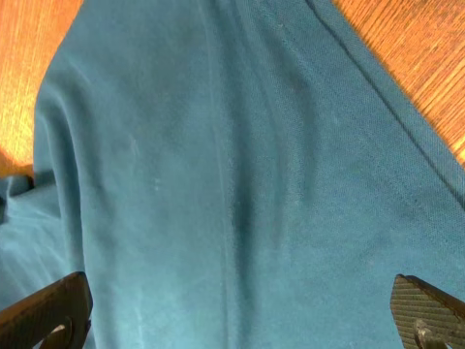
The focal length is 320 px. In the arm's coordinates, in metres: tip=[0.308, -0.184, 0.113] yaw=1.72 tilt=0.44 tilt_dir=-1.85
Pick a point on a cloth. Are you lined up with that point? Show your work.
Cloth: pixel (252, 184)
Where the gripper would land: (323, 184)
Error right in the picture: about -0.050 m
Error up in the picture: about -0.006 m
Picture right, in the arm's axes = (cos(yaw), sin(yaw)) = (cos(1.72), sin(1.72)) = (-0.149, 0.989)
Picture up, in the arm's axes = (-sin(yaw), cos(yaw)) = (-0.989, -0.149)
Move = error right * picture right + error up * picture up = -0.050 * (-0.149, 0.989) + (-0.006) * (-0.989, -0.149) = (0.013, -0.049) m
New position = tip + move = (0.308, -0.184) + (0.013, -0.049) = (0.321, -0.233) m
Distance to move = sqrt(0.013^2 + (-0.049)^2) = 0.051 m
Lined up (within 0.02 m)? 0.051 >= 0.02, so no
